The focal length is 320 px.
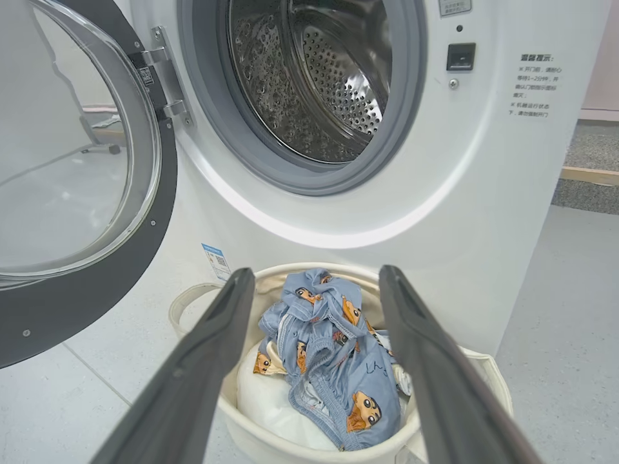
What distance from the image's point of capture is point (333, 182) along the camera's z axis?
43.2 cm

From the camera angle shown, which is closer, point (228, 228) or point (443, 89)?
point (443, 89)

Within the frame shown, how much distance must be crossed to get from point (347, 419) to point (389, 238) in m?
0.216

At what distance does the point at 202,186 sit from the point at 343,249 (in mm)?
294

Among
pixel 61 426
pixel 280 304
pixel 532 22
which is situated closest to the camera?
pixel 532 22

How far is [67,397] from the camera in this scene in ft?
2.005

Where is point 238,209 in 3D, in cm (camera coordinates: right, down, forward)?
(-12.5, -4.0, 56.2)

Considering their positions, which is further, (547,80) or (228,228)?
(228,228)

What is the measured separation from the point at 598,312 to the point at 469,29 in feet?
2.025

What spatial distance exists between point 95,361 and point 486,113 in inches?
32.38

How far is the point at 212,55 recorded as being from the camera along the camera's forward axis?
1.494 ft

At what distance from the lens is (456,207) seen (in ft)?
1.095

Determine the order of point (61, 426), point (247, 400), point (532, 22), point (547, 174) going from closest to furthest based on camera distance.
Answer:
point (532, 22) < point (547, 174) < point (247, 400) < point (61, 426)

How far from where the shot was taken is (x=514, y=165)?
280mm

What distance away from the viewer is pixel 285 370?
44.0cm

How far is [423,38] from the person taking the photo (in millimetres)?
280

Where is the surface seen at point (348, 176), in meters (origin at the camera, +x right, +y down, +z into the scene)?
(0.049, -0.071, 0.409)

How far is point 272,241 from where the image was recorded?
561 mm

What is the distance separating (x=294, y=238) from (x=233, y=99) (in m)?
0.241

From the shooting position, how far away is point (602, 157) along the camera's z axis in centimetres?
81.0

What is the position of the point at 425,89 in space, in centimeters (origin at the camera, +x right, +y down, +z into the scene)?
(11.1, -13.7, 30.3)

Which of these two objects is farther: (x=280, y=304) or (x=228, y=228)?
(x=228, y=228)

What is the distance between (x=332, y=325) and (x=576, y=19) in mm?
354
